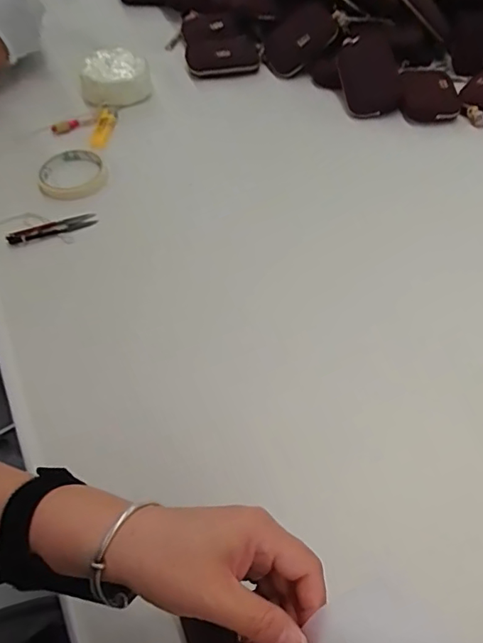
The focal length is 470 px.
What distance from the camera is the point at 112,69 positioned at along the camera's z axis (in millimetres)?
844

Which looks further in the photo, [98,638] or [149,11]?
[149,11]

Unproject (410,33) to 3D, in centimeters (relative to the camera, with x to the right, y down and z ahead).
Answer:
(27.8, -44.5, 77.9)

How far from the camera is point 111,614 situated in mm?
380

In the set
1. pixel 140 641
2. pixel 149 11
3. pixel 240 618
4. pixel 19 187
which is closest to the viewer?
pixel 240 618

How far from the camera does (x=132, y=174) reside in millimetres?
818

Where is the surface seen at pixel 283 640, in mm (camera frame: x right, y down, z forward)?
(23, 171, 230)

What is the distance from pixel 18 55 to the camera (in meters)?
0.887

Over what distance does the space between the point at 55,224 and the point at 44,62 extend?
406mm

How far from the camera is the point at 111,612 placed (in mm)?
380

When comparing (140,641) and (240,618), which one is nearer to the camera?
(240,618)

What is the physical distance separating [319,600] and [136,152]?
2.476 ft

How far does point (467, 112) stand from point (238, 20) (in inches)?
17.57

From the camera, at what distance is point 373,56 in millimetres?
788

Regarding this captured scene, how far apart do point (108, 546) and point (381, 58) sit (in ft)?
2.634

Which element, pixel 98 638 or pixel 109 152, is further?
pixel 109 152

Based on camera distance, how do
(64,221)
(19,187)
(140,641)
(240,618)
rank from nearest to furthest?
(240,618) < (140,641) < (64,221) < (19,187)

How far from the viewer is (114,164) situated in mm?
795

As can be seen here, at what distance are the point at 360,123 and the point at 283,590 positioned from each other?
69.9cm

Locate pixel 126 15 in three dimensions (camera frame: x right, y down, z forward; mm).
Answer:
(-193, -553, 1032)

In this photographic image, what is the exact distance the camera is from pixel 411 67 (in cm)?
81.4

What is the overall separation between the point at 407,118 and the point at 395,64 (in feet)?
0.330

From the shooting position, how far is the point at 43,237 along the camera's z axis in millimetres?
671
